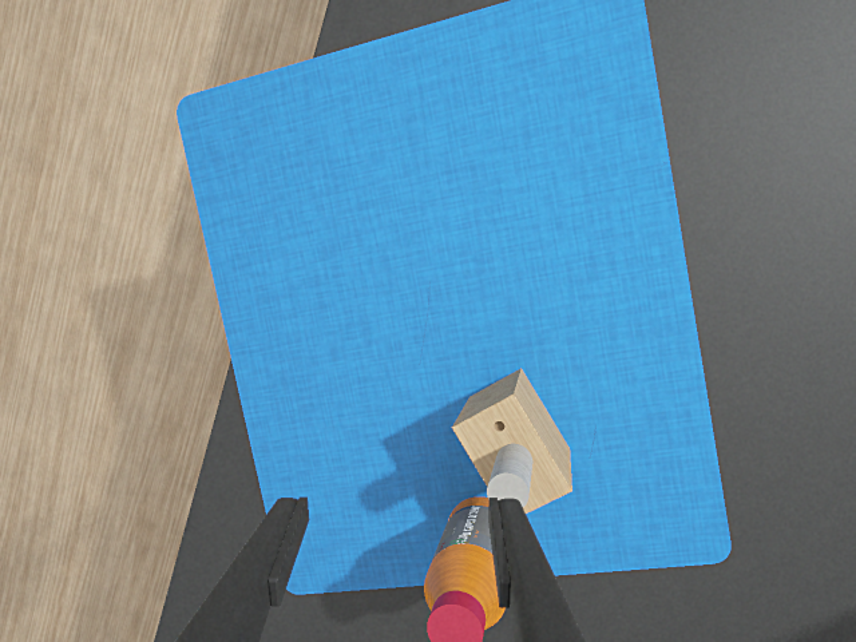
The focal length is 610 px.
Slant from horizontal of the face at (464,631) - 0°
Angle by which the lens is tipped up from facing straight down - 14°
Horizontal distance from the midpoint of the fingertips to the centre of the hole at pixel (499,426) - 4 cm
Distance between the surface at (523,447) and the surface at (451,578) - 8 cm
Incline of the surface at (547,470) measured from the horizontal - 1°
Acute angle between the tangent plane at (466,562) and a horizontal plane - 64°
